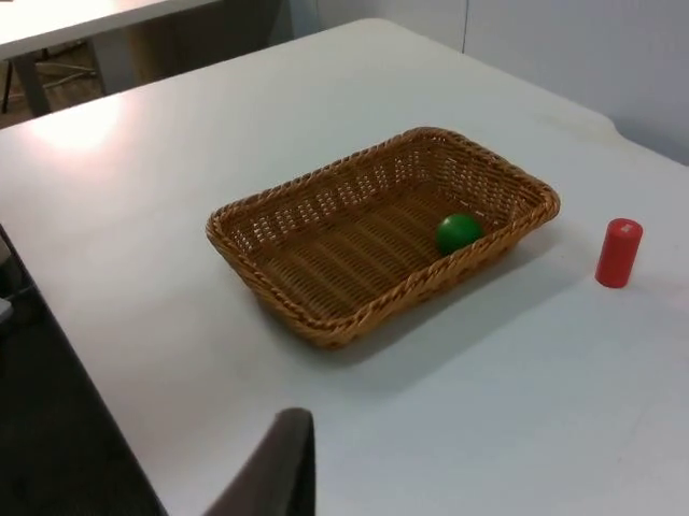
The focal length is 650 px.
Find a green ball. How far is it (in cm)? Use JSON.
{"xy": [458, 231], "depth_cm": 60.3}
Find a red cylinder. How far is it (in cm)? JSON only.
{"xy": [622, 237], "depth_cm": 57.7}
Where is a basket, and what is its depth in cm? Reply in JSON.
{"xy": [334, 246], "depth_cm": 64.5}
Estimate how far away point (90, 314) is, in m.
0.596
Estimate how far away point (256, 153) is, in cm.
81.2
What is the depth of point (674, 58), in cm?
76.2
